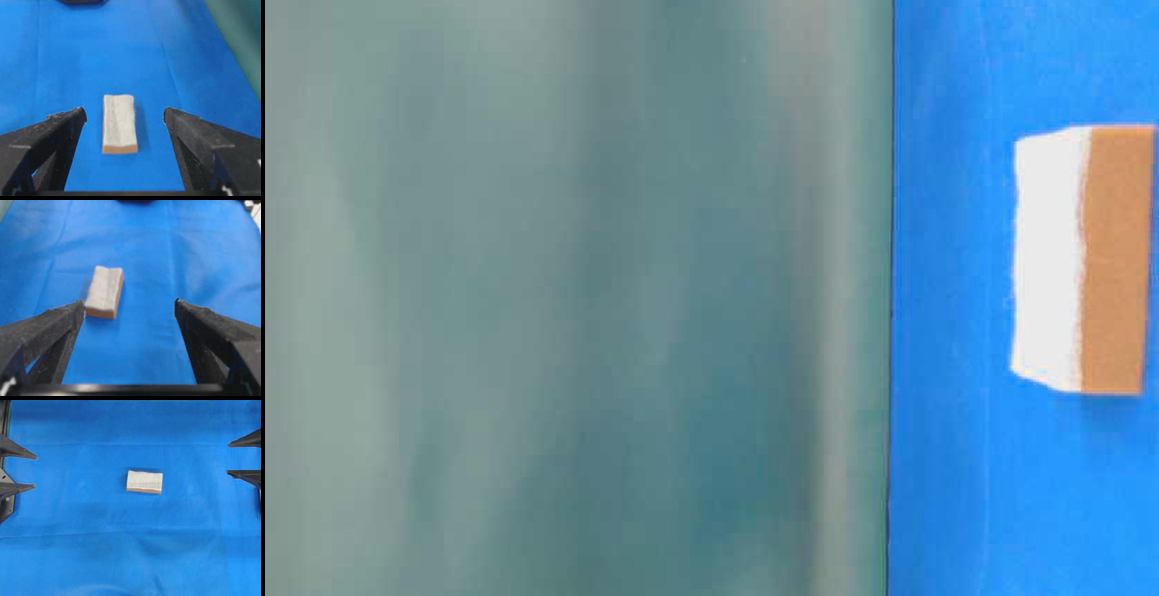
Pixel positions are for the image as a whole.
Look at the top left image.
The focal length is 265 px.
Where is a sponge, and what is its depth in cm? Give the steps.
Location: (119, 123)
Opposite edges: (103, 124), (135, 124)
Span in pixels = 135 - 103 = 32 px
Real span ~ 5.5 cm
Distance from the camera = focal length * real span / span in pixels = 265 * 5.5 / 32 = 45.5 cm
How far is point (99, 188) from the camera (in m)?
0.40
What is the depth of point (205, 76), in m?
0.57
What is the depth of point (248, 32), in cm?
59.3
